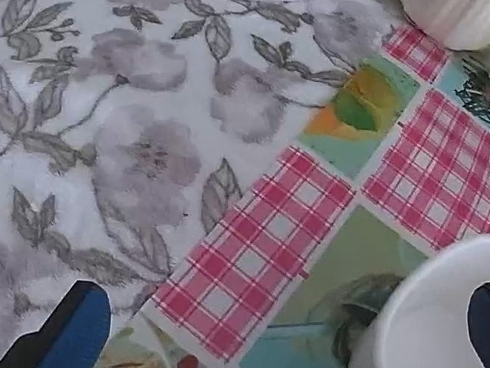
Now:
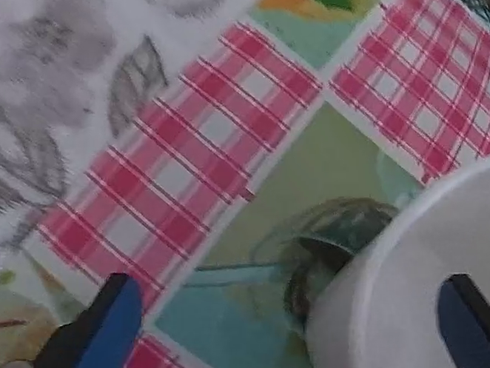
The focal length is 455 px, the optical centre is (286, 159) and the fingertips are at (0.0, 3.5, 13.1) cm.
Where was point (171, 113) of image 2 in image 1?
[246, 216]
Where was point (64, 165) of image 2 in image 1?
[170, 253]
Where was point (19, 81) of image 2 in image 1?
[131, 191]
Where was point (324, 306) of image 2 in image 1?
[359, 351]
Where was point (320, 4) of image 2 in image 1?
[352, 127]
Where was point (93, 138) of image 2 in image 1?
[190, 234]
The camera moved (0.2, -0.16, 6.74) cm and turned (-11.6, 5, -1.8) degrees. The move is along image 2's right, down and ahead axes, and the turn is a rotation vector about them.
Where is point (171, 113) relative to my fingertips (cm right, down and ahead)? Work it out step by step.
Same point in image 1: (246, 216)
Lens distortion: too large to triangulate
Depth ≈ 17.0 cm
Right of the camera = (x - centre x) · depth / focal length = (171 - 286) · 17.0 / 455 = -4.3 cm
Down from the camera = (y - centre y) · depth / focal length = (113 - 159) · 17.0 / 455 = -1.7 cm
From the fingertips = (right, down, depth) - fingertips = (-4.3, -1.7, 17.0) - (0.0, 3.5, 13.1) = (-4.3, -5.2, 3.9) cm
Is that point where the fingertips would close? no
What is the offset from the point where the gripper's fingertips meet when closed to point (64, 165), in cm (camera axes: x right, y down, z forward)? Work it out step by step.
Same point in image 1: (170, 253)
Lens distortion: too large to triangulate
Depth ≈ 14.9 cm
Right of the camera ≈ -7.9 cm
Down from the camera ≈ 0.2 cm
From the fingertips = (right, down, depth) - fingertips = (-7.9, 0.2, 14.9) - (0.0, 3.5, 13.1) = (-7.9, -3.3, 1.8) cm
Is that point where the fingertips would close? no
